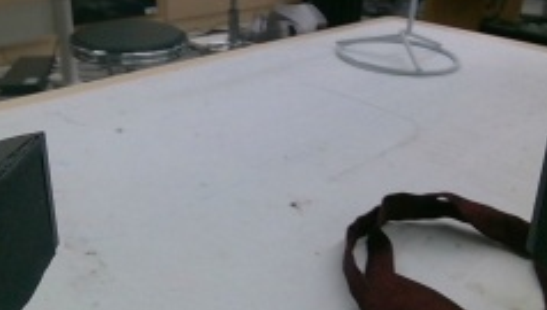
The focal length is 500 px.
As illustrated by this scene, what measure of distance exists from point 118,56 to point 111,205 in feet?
3.317

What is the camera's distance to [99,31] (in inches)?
52.97

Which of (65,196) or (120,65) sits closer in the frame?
(65,196)

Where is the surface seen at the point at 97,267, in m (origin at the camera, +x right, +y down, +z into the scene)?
(-0.085, 0.054, 0.238)

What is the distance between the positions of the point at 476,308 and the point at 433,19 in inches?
89.13

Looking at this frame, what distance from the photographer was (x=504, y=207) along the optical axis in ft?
1.005

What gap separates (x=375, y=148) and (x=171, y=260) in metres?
0.182

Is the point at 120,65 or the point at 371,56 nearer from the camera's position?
the point at 371,56

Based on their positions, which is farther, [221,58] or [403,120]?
[221,58]

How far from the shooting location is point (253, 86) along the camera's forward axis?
1.546ft

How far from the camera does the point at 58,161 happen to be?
324mm

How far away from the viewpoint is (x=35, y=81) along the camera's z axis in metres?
2.107

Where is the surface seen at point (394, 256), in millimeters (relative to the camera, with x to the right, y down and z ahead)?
(60, 51, 259)

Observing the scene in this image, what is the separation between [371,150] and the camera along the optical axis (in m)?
0.364

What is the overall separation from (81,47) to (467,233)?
1.157 metres

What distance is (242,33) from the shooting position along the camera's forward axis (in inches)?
106.89

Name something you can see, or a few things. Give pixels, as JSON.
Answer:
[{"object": "tie", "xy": [456, 308]}]

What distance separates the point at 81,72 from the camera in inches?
75.59
